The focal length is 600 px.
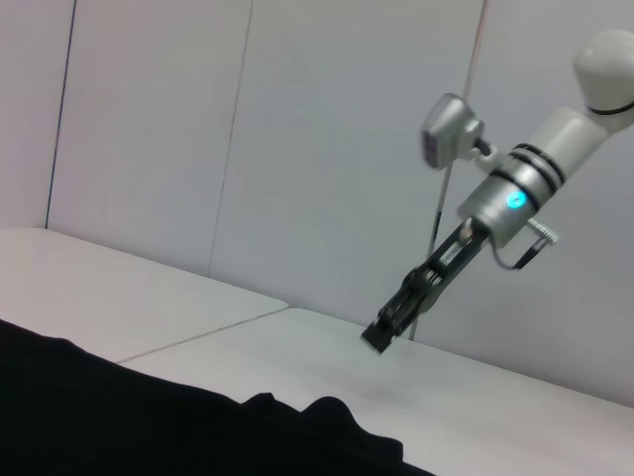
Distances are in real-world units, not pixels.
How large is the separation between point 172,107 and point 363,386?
0.611m

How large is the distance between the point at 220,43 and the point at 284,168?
9.23 inches

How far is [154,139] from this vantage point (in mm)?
1055

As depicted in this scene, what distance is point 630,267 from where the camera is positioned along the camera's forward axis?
0.767 meters

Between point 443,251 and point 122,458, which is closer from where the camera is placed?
point 122,458

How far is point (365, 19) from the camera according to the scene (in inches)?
35.12

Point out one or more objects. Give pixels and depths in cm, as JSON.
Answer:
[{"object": "grey panelled wall", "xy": [297, 150], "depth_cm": 95.0}, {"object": "table", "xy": [396, 382], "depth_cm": 70.0}]

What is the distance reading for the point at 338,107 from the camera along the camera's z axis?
91.7 cm

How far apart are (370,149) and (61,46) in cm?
60.9

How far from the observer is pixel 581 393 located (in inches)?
30.85

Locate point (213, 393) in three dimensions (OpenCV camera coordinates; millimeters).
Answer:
(-89, 139, 557)

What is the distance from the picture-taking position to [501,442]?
1.914 ft

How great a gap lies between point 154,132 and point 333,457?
740mm

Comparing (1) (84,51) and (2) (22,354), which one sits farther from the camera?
(1) (84,51)

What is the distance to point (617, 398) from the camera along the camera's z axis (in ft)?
2.559

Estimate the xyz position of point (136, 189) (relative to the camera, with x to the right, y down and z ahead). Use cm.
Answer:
(-31.0, -9.3, 107.8)

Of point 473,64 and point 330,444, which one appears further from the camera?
point 473,64

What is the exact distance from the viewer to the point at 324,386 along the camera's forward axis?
647 millimetres
